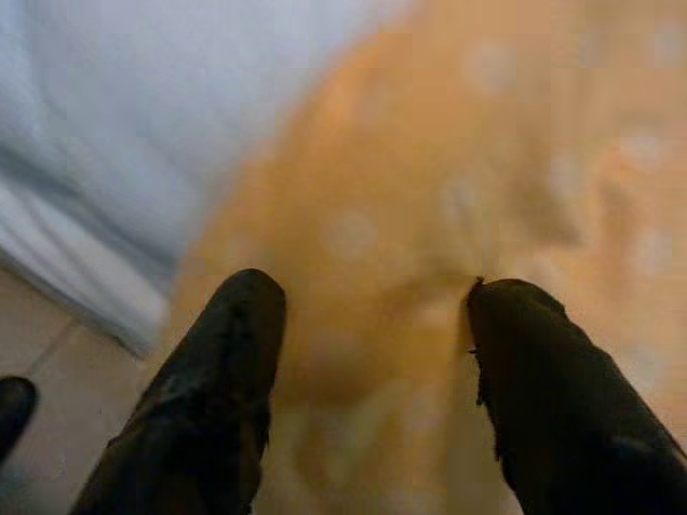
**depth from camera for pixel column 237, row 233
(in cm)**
About 11.0 cm from the camera.

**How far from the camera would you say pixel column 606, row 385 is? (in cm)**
Pixel column 606, row 385 sits about 6.4 cm away.

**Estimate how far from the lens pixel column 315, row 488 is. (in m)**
That's 0.105 m.

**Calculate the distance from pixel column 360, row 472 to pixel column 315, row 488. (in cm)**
They're about 1.2 cm apart.

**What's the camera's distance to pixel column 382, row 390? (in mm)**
That's 104 mm.

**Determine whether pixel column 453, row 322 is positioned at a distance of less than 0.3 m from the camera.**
Yes

